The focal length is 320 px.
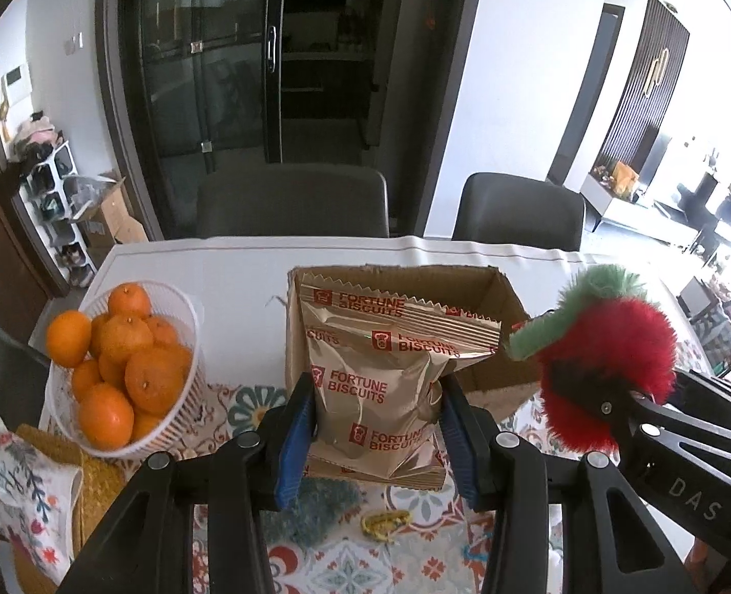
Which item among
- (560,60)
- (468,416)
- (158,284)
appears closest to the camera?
(468,416)

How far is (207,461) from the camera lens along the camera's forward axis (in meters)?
0.072

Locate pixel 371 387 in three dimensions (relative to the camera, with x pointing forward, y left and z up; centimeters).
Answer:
(9.9, -0.2, -2.9)

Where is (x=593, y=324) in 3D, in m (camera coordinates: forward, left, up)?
(0.103, -0.093, -0.011)

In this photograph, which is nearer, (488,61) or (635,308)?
(635,308)

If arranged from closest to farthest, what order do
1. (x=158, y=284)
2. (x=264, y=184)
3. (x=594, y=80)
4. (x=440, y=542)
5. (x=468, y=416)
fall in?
(x=468, y=416) < (x=440, y=542) < (x=158, y=284) < (x=264, y=184) < (x=594, y=80)

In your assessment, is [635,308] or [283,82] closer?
[635,308]

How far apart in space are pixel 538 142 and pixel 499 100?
313 millimetres

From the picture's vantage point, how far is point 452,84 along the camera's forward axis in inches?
40.25

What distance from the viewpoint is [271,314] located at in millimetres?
453

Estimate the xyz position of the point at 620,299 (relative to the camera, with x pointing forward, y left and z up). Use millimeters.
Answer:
(98, -104, 0)

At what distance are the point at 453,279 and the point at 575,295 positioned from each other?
0.232 metres

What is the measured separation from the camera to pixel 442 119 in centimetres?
114.8

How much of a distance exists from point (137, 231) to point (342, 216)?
1.419 meters

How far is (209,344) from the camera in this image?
409mm

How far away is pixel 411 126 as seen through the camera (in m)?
1.390

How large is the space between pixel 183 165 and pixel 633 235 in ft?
11.541

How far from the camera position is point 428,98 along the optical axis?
1.247 metres

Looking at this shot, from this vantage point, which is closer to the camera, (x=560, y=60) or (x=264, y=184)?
(x=264, y=184)

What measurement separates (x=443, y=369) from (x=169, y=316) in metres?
0.428

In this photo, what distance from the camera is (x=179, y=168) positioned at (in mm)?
1292

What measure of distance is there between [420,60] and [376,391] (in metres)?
1.527

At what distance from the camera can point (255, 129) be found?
48.03 inches
